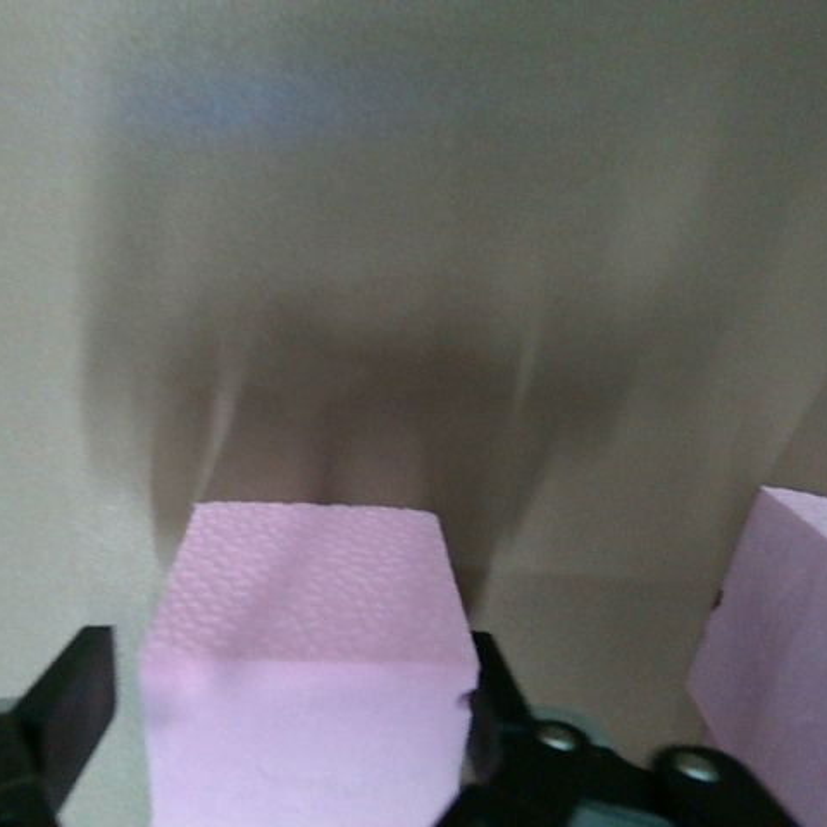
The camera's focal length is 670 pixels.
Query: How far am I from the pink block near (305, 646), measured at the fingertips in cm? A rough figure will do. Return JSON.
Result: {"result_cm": 5}
